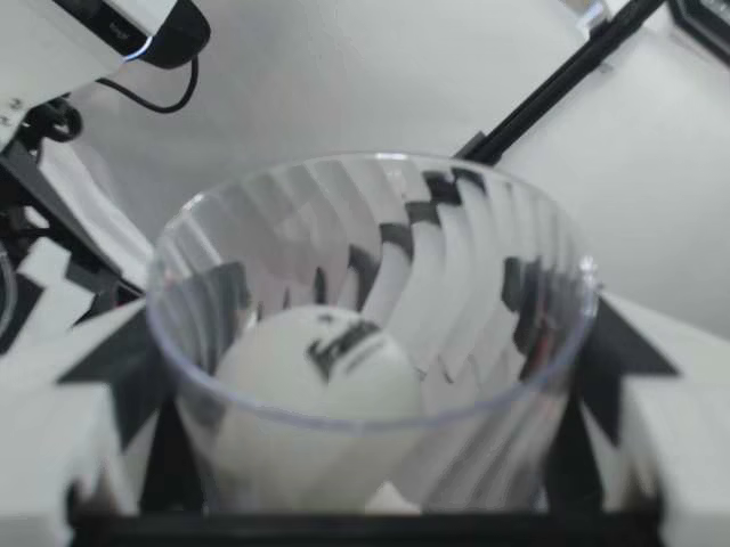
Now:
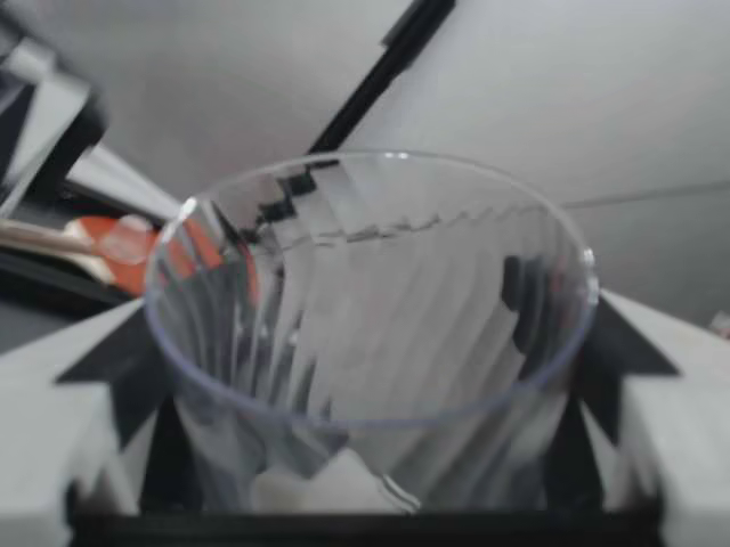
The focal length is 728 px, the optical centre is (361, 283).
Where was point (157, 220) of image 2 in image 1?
hidden
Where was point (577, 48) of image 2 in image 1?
[607, 216]
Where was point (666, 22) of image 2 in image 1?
[697, 205]
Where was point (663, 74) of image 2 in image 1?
[690, 253]
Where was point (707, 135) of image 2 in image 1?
out of view
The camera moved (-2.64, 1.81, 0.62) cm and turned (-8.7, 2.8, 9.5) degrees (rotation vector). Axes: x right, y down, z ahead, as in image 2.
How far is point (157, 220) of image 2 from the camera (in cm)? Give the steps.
Same point in image 1: hidden, so can't triangulate
Depth: about 80.7 cm
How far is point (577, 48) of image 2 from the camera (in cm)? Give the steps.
Same point in image 1: (607, 216)
Lens distortion: small
Without the rotation = (607, 216) rotated by (8.7, -2.8, -9.5) degrees = (551, 67)
Disparity in x = 551 - 577 = -26 px
Pixels from centre = 551 - 361 = 190 px
Depth = (focal length * move right - pixels from centre * move ahead) / disparity = (728 * (-2.64) - 190 * 0.62) / (-26) = (-1921.92 - 117.8) / (-26) = -2039.72 / (-26) = 78.5 cm
